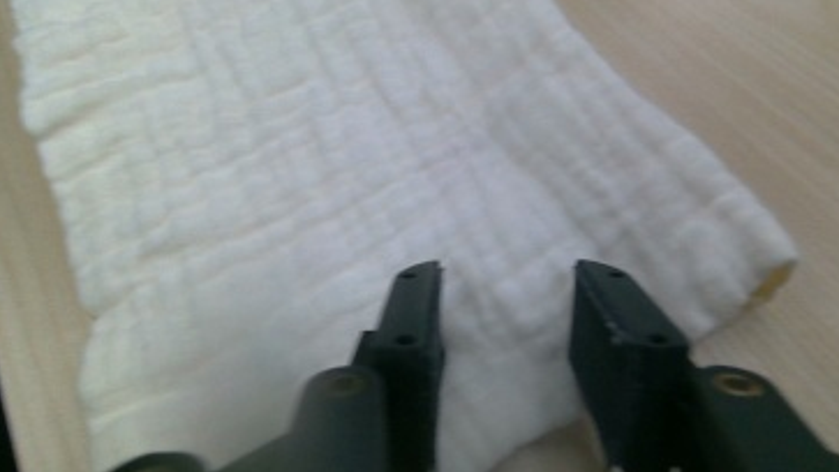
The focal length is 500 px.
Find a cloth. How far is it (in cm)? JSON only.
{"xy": [324, 170], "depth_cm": 12.3}
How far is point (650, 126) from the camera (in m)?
0.105
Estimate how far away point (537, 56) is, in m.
0.128
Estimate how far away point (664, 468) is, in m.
0.073
